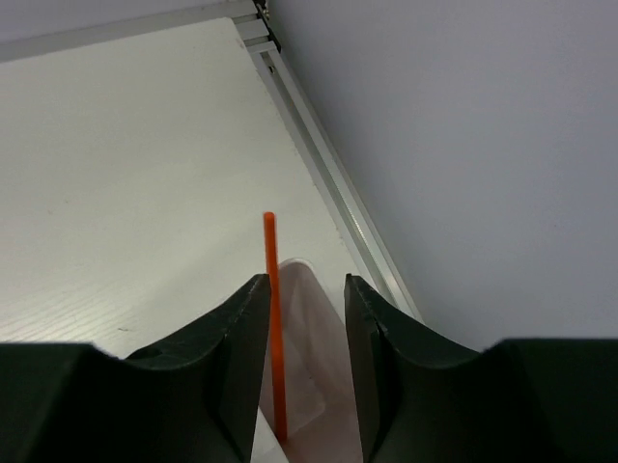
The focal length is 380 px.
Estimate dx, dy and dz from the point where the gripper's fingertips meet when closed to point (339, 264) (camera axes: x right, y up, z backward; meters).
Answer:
(0.027, -0.007, -0.160)

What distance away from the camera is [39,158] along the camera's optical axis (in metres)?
0.29

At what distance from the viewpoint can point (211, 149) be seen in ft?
1.04

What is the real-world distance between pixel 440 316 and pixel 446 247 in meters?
0.07

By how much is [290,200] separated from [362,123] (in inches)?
3.59

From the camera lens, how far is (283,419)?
0.26m

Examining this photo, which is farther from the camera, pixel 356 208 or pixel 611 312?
pixel 356 208

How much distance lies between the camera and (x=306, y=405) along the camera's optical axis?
10.60 inches

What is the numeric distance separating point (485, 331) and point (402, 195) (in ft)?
0.40

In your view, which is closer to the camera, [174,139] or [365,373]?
[365,373]

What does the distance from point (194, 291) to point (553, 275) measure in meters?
0.23

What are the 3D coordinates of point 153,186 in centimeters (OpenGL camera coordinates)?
(-12.0, 3.4, -29.8)

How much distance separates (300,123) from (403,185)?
118 mm

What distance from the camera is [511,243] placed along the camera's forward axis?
0.23 meters

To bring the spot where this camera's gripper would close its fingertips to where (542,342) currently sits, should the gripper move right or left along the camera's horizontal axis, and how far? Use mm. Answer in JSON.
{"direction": "right", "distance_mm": 22}

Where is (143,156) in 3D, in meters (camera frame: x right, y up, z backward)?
(-0.130, 0.059, -0.304)

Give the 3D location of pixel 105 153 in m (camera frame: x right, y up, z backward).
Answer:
(-0.158, 0.060, -0.298)

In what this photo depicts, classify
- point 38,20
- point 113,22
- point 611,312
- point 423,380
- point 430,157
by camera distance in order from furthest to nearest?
point 113,22
point 38,20
point 430,157
point 611,312
point 423,380

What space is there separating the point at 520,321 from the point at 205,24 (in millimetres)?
363

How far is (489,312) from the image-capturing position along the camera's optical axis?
10.57 inches

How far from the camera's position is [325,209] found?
32.2cm

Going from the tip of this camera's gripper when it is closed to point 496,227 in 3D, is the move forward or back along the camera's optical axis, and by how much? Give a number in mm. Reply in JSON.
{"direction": "forward", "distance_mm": 86}

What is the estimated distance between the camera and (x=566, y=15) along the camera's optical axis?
0.16 meters

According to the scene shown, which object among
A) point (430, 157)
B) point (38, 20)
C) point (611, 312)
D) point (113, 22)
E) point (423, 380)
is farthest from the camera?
point (113, 22)

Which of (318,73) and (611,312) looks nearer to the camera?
(611,312)

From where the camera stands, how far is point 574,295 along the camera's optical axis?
204 millimetres

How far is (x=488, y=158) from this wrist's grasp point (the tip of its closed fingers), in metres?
0.14
